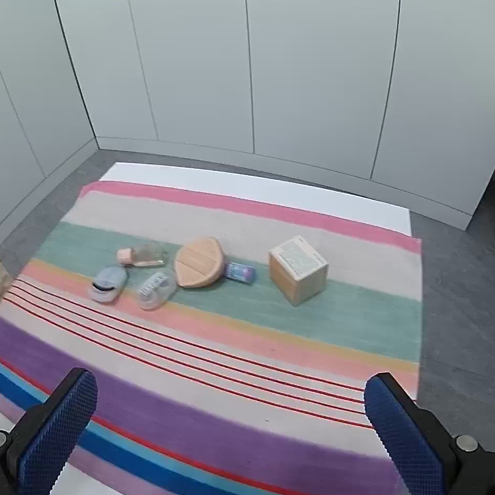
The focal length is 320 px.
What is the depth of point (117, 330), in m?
0.355
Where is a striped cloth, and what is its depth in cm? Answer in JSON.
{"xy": [231, 423], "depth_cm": 28.5}
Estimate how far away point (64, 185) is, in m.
1.366
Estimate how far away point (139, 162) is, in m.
1.396
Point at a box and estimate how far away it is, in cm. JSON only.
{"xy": [298, 268], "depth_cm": 32.4}
